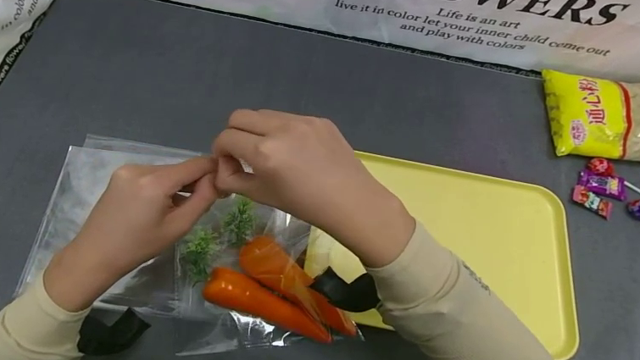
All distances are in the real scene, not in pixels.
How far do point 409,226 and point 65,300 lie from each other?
0.835 feet

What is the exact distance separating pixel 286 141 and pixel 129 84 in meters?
0.375

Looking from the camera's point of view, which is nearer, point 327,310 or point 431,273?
point 431,273

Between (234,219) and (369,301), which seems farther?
(234,219)

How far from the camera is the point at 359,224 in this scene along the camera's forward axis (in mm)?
290

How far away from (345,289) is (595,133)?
0.438m

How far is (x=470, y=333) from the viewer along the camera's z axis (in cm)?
31.4

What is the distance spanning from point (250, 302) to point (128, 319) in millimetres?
116

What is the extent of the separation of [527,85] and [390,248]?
0.467 meters

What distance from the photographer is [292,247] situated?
43.0cm

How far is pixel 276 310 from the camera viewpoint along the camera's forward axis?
0.422 meters

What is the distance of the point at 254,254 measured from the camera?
17.05 inches

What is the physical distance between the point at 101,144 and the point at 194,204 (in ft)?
0.844

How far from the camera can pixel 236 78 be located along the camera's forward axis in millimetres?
566

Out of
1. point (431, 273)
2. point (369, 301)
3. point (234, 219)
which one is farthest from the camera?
point (234, 219)

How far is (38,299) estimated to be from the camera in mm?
284

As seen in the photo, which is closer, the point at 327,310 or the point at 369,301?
the point at 369,301

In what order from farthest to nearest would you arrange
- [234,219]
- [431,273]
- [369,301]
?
[234,219] → [369,301] → [431,273]

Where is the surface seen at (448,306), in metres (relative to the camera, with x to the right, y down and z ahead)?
(0.086, 0.095, 0.304)

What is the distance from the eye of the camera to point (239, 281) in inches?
16.37

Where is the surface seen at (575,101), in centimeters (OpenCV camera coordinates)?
(34.1, -11.9, 59.7)

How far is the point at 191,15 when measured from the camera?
593 mm

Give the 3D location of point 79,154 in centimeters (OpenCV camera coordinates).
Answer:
(-29.9, -3.4, 48.0)
